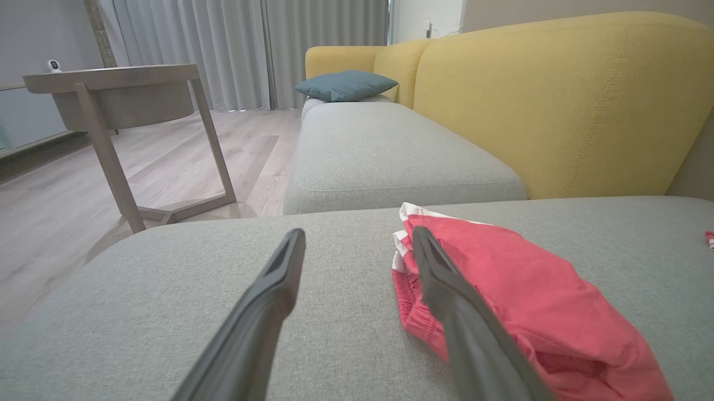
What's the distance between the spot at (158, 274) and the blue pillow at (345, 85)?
150.0 cm.
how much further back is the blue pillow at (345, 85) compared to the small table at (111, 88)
86.8 cm.
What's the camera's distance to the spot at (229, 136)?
224.4 cm.
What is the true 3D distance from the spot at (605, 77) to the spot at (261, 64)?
348.8 cm.
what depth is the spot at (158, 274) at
29.3 cm.
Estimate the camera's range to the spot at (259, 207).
119.2 cm.
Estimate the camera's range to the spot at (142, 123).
76.7 cm.
